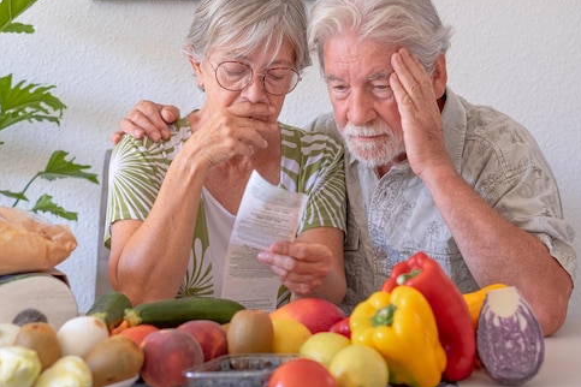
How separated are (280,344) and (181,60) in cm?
148

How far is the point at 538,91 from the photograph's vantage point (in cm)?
258

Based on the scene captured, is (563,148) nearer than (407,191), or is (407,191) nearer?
(407,191)

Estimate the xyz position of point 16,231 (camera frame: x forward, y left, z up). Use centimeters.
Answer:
(132, 39, -5)

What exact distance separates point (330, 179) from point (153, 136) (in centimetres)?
37

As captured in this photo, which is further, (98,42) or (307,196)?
(98,42)

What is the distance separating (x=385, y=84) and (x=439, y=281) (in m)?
0.62

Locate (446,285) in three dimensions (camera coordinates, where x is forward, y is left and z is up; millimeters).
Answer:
(1224, -201, -119)

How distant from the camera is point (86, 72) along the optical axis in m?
2.58

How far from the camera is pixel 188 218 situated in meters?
1.75

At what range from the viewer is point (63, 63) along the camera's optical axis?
102 inches

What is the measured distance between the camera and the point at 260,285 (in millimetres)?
1811

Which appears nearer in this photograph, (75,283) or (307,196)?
(307,196)

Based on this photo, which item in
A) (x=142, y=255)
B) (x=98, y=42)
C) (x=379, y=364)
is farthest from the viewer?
(x=98, y=42)

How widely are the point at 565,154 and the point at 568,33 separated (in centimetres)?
33

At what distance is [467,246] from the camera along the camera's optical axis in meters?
1.67

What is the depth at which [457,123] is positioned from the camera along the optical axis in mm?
1884

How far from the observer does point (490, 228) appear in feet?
5.42

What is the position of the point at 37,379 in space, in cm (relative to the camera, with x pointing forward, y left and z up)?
(110, 30, -22)

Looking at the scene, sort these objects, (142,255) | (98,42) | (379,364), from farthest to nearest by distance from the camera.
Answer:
(98,42) > (142,255) > (379,364)

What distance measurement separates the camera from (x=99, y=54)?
2.57 metres

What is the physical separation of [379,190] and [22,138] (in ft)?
3.85

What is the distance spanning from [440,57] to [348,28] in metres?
0.22
